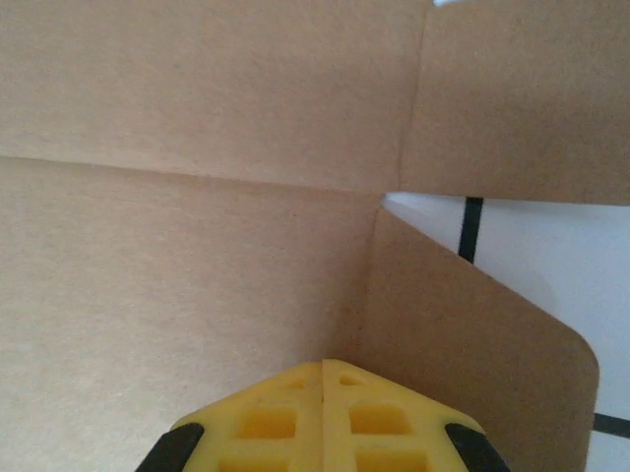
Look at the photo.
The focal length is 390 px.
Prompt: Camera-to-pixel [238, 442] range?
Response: 5.8 cm

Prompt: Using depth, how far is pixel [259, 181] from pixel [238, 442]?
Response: 6.4 cm

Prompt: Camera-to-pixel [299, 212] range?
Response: 10.0 cm

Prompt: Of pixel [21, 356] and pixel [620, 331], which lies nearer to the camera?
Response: pixel [620, 331]

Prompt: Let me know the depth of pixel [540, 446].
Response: 8.7 cm

